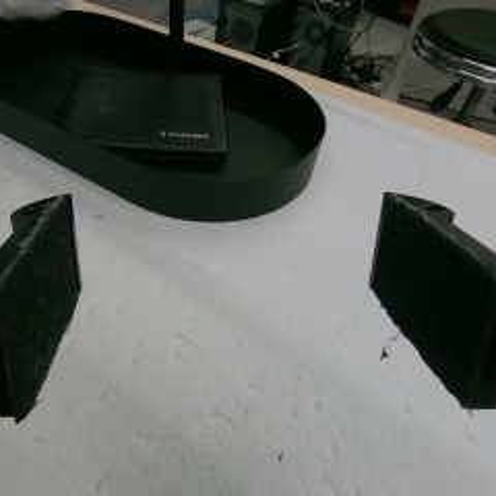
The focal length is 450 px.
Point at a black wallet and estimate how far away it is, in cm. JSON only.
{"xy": [145, 112], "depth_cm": 30.7}
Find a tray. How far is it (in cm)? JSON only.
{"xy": [15, 63], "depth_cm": 38.1}
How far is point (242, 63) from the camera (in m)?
0.342
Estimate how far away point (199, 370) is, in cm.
19.2
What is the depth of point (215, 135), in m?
0.296
